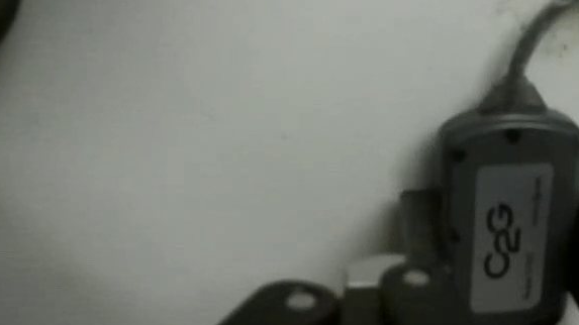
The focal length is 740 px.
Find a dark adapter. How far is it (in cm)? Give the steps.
Pixel: (508, 143)
Edge pixels: (441, 206), (576, 208)
Apparent span = sqrt((576 - 441)^2 + (208 - 206)^2) = 135 px
Real span: about 2.9 cm
Distance = focal length * real span / apparent span = 740 * 2.9 / 135 = 15.9 cm
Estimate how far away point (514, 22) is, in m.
0.159
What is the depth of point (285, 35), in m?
0.164
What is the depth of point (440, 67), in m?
0.165
